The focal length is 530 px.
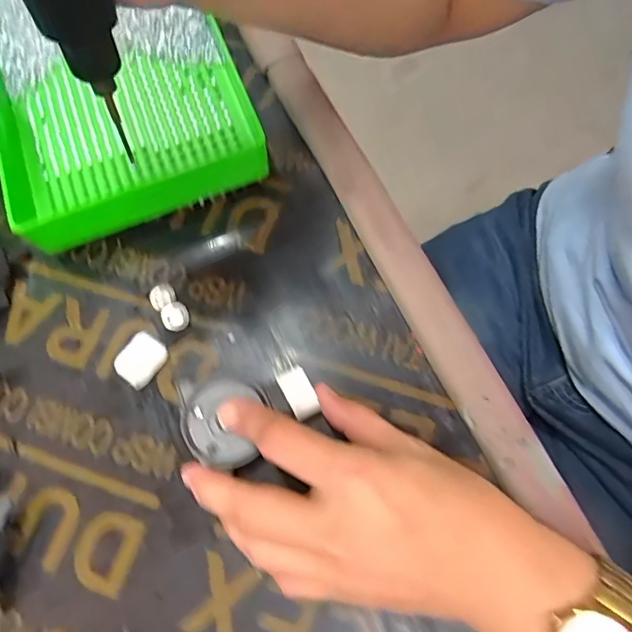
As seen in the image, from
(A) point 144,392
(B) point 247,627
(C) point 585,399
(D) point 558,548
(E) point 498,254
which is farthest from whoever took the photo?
(E) point 498,254

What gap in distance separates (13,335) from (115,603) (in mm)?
158

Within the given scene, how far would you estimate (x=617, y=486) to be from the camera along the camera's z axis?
1.432ft

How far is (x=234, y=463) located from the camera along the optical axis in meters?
0.252

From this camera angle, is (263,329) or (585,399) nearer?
(263,329)

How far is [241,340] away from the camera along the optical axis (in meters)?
0.303

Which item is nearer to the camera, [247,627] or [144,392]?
[247,627]

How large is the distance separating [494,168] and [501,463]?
1.049 metres

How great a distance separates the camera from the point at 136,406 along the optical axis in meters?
0.293

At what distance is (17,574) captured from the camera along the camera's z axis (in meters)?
0.269

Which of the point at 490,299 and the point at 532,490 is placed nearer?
the point at 532,490

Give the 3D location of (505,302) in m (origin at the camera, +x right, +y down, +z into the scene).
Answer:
(0.173, -0.012, 0.484)

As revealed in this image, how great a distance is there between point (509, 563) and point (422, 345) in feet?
0.393

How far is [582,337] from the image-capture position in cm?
40.7

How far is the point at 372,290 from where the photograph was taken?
0.308 metres

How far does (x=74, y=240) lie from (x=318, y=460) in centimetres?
19.8

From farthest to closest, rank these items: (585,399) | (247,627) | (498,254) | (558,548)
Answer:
(498,254) → (585,399) → (247,627) → (558,548)

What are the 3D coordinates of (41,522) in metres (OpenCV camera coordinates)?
(-0.143, 0.107, 0.276)

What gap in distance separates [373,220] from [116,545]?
8.89 inches

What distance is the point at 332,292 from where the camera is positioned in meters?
0.313

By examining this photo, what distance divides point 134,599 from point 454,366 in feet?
0.658

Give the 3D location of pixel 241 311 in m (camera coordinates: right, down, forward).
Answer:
(-0.044, -0.003, 0.310)

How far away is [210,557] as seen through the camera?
267mm
